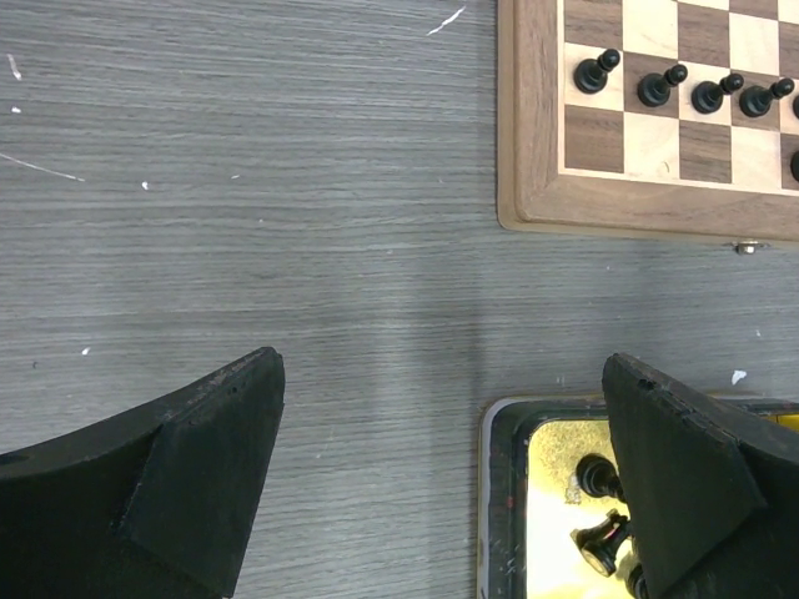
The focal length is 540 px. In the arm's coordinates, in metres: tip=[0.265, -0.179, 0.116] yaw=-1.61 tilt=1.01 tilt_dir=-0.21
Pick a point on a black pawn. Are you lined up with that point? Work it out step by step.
Black pawn: pixel (658, 81)
Going straight down, the gripper lands at: (386, 366)
Offset right in the image ≈ 0.121 m
Offset up in the image ≈ 0.135 m
Image right, in the arm's axes = (cos(yaw), sin(yaw)) = (cos(-1.61), sin(-1.61)) = (-0.039, -0.999)
Image up, in the arm's axes = (-sin(yaw), cos(yaw)) = (0.999, -0.039)
Move = offset right * image right + offset up * image up = 0.121 * (-0.039, -0.999) + 0.135 * (0.999, -0.039) = (0.130, -0.126) m
New position = tip + move = (0.265, -0.179) + (0.130, -0.126) = (0.395, -0.305) m
Length of the move = sqrt(0.130^2 + (-0.126)^2) = 0.181 m
Lined up (within 0.02 m)? 0.181 >= 0.02, so no
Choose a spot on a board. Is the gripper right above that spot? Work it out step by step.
Board: pixel (617, 167)
Going straight down, the gripper lands at: (386, 366)
Offset right in the image ≈ 0.101 m
Offset up in the image ≈ 0.093 m
Image right, in the arm's axes = (cos(yaw), sin(yaw)) = (cos(-1.61), sin(-1.61)) = (-0.039, -0.999)
Image up, in the arm's axes = (-sin(yaw), cos(yaw)) = (0.999, -0.039)
Move = offset right * image right + offset up * image up = 0.101 * (-0.039, -0.999) + 0.093 * (0.999, -0.039) = (0.089, -0.105) m
New position = tip + move = (0.265, -0.179) + (0.089, -0.105) = (0.354, -0.284) m
Length of the move = sqrt(0.089^2 + (-0.105)^2) = 0.138 m
Lined up (within 0.02 m)? 0.138 >= 0.02, so no
